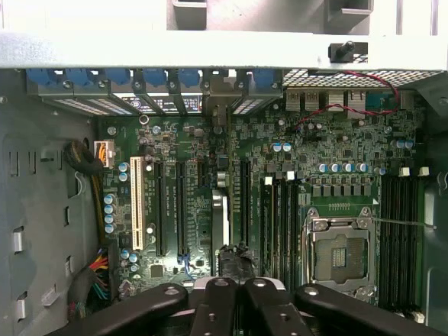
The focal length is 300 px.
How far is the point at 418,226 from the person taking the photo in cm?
30.8

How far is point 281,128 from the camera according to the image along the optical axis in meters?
0.29

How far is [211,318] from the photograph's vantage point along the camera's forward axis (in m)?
0.08

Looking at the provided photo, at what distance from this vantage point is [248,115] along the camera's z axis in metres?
0.29

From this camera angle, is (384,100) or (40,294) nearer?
(40,294)

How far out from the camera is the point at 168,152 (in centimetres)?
28.7

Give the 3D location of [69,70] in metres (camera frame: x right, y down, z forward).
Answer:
(-0.083, -0.052, 0.159)

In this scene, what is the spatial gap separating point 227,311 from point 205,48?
10.9cm

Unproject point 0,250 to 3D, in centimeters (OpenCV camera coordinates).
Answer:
(-11.4, 4.3, 15.1)

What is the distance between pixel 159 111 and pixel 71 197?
0.330 ft

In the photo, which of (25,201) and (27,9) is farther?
(27,9)

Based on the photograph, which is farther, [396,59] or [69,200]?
[69,200]

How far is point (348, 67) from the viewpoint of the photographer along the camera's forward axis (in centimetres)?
14.4

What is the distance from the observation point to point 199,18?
0.28 metres

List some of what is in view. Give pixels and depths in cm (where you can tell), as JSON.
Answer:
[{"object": "blue retaining clips", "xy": [153, 77], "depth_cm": 16.6}, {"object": "CPU socket", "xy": [337, 244], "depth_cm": 30.2}, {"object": "gpu", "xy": [220, 224]}]

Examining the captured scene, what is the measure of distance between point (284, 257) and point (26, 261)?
0.22 m

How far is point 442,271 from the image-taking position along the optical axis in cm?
29.2

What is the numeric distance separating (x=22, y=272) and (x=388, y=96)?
331 mm
